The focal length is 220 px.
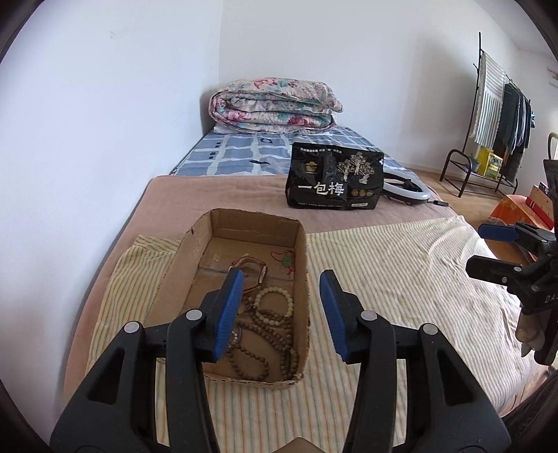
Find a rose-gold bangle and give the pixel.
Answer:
[256,275]

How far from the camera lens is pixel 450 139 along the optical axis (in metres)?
1.65

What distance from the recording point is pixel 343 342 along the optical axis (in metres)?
0.07

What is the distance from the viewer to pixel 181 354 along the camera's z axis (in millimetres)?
54

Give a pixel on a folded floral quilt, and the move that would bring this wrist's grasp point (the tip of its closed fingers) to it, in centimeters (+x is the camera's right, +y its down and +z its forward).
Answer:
[276, 106], offset (-1.8, -65.3, 93.0)

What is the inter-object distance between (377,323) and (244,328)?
22.4 cm

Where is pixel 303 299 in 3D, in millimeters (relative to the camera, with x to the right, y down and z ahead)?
(30, 96, 247)

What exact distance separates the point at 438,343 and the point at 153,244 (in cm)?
42.1

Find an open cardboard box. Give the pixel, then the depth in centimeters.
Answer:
(302, 244), 32.1 centimeters

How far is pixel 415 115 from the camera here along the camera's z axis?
1.53 m

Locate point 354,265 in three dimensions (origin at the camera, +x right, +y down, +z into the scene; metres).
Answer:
(0.133, 0.081, 0.362)

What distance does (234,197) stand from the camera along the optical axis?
523 mm

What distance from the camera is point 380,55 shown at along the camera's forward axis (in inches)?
48.03

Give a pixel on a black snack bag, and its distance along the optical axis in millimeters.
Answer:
(333,181), 483 millimeters

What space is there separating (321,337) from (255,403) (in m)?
0.12

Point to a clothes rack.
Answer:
(495, 115)

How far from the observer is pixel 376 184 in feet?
1.59

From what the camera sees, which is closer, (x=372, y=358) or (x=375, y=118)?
(x=372, y=358)

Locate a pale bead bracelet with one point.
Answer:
(276,307)

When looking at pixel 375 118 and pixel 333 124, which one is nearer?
pixel 333 124

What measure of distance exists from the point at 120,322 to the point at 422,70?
7.808ft

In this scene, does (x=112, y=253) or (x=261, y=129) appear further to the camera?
(x=261, y=129)

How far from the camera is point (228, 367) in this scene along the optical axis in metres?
0.20
